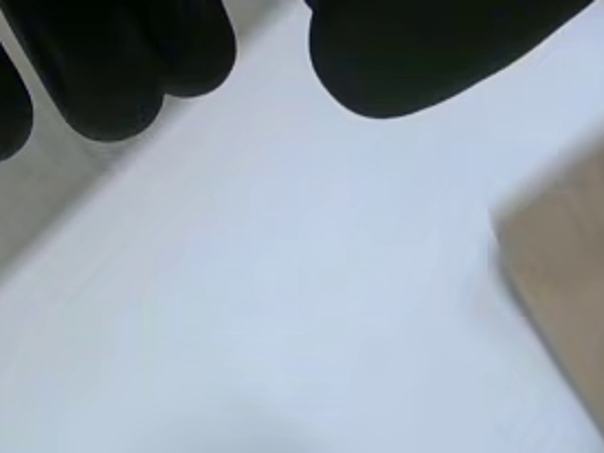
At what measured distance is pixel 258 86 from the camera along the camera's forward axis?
2.178 ft

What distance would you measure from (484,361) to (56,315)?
0.319 m

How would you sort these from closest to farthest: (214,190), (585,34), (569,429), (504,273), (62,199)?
(569,429) < (504,273) < (585,34) < (214,190) < (62,199)

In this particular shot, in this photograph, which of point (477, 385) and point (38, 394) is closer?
point (477, 385)

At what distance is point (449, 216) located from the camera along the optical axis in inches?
16.55

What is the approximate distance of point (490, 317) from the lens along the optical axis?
14.31 inches

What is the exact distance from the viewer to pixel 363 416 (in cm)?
35.8

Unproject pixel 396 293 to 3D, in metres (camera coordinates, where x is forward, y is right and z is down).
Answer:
(0.401, 0.042, 0.030)

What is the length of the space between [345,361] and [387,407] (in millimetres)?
36

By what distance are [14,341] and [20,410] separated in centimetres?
8.2

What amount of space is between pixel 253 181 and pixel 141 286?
97 mm

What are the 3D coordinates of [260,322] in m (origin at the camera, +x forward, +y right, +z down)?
(0.438, -0.022, 0.047)

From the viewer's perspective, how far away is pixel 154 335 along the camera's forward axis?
481 millimetres

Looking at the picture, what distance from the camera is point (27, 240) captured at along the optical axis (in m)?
0.675

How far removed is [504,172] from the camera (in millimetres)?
423

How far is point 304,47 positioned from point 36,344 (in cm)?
30.2

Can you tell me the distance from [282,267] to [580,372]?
0.601ft

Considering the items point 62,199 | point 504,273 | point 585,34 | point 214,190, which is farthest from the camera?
point 62,199

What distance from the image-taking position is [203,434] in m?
0.400

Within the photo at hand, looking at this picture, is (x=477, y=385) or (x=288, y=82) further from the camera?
(x=288, y=82)

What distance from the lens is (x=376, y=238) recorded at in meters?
0.438

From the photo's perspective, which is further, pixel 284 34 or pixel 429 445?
pixel 284 34

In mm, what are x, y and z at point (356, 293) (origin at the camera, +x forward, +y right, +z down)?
(415, 25, 31)
